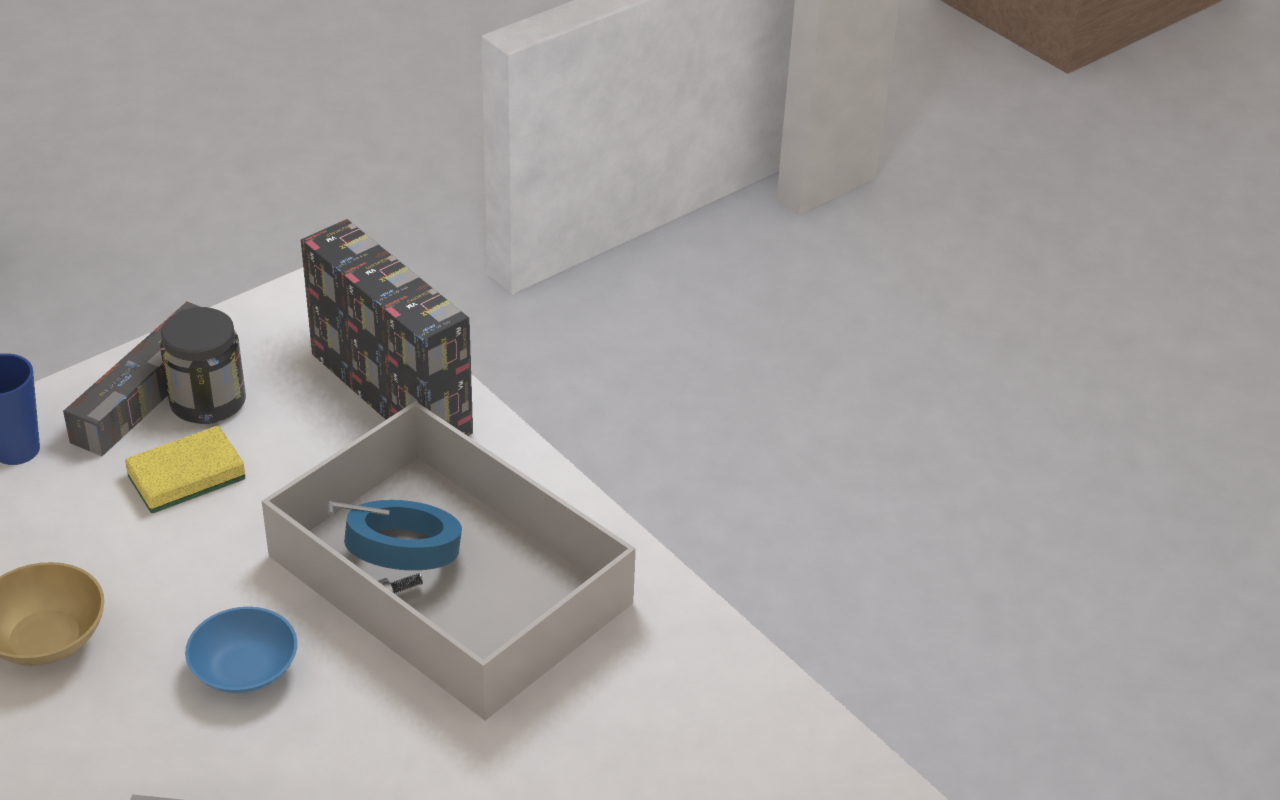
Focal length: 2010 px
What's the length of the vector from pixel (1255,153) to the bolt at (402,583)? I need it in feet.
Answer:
My estimate is 7.4 ft.
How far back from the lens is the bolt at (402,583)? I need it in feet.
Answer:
I'd say 6.3 ft.
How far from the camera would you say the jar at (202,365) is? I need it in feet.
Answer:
The camera is 6.7 ft from the jar at (202,365).
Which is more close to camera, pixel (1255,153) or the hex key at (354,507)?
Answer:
The hex key at (354,507), I think.
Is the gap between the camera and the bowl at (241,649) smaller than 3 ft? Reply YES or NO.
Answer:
NO.
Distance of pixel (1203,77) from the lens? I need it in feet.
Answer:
Depth: 12.5 ft.
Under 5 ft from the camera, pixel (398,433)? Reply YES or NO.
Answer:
NO.
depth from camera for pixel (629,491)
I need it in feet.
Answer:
9.6 ft or so.
